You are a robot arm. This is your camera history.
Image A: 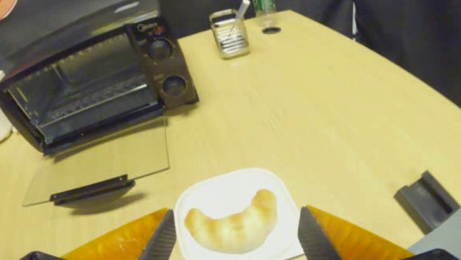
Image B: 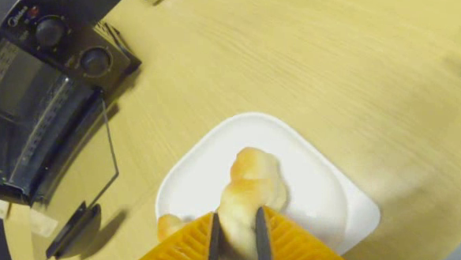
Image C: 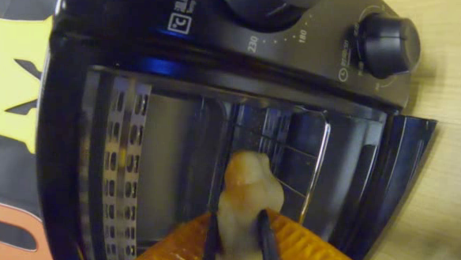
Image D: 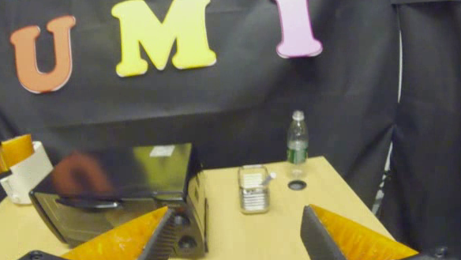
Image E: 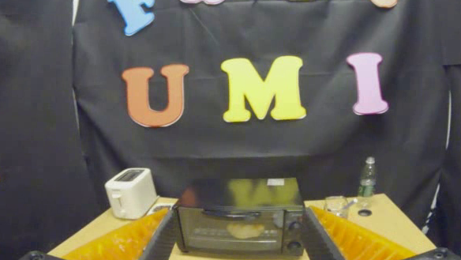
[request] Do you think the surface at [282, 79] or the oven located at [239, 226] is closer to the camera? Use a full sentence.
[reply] Between the oven located at [239, 226] and the surface at [282, 79], the nearer to the camera turns out to be the oven located at [239, 226].
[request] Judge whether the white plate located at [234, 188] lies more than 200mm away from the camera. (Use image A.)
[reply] yes
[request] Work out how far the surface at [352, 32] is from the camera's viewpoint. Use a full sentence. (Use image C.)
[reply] The surface at [352, 32] is at a depth of 104mm.
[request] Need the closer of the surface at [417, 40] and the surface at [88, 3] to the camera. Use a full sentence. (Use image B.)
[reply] Weighing the surface at [417, 40] against the surface at [88, 3] for camera distance, the nearer is the surface at [417, 40].
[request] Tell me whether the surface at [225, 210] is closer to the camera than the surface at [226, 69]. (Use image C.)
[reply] no
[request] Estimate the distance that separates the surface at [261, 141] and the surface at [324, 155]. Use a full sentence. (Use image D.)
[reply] Taking depth into account, the surface at [261, 141] and the surface at [324, 155] are 276mm apart.
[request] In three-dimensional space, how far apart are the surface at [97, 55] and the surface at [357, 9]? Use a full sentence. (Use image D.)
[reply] From the surface at [97, 55] to the surface at [357, 9] it is 1022mm.
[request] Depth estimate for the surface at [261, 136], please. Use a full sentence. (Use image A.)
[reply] The z-distance from the camera to the surface at [261, 136] is 355mm.
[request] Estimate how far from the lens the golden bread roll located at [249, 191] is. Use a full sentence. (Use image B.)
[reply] The distance between the lens and the golden bread roll located at [249, 191] is 145mm.
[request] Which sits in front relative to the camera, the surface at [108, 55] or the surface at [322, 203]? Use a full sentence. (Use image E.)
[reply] Depth-wise, of the surface at [108, 55] and the surface at [322, 203], the nearer is the surface at [322, 203].
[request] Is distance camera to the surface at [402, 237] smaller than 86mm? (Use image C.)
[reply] no
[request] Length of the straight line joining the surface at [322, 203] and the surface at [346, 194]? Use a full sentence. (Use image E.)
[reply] As the crow flies, the surface at [322, 203] to the surface at [346, 194] is 231mm.
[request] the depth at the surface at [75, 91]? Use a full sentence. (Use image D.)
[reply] The depth at the surface at [75, 91] is 793mm.
